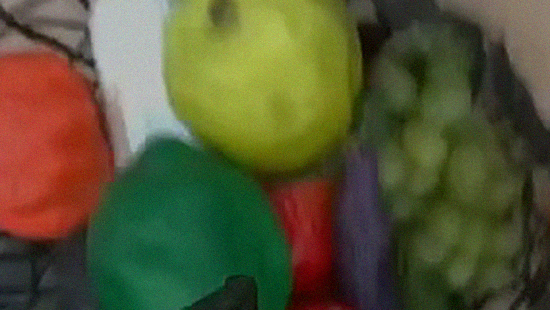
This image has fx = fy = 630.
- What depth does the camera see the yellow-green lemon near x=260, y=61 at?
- 21.0 centimetres.
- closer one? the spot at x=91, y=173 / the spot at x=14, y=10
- The spot at x=91, y=173.
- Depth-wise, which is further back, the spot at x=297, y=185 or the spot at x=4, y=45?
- The spot at x=4, y=45.
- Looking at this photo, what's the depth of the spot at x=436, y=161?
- 23.8 centimetres.
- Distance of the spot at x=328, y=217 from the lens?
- 23.7 centimetres.
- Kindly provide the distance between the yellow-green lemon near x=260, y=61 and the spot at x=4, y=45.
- 24.8 centimetres.
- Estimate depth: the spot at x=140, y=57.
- 23.7 centimetres.
